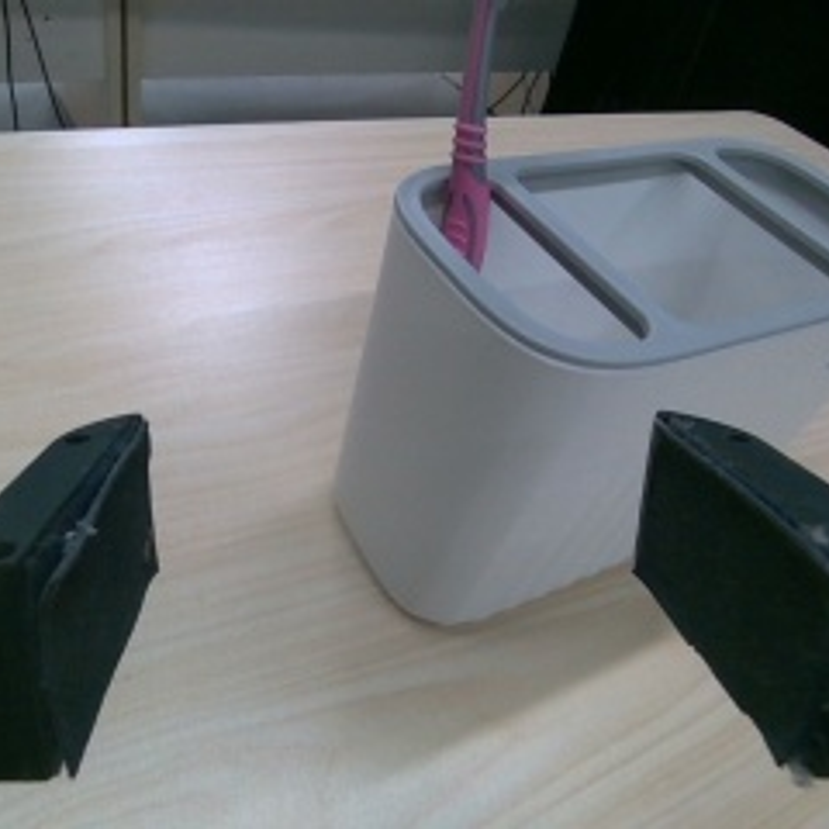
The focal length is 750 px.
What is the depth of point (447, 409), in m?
0.17
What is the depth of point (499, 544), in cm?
19.3
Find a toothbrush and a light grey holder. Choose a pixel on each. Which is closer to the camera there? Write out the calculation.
Toothbrush: at (468, 198), depth ≈ 18.2 cm
Light grey holder: at (699, 281), depth ≈ 24.9 cm
Compare the depths: 18.2 < 24.9
Closer to the camera: toothbrush
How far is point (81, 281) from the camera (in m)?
0.31
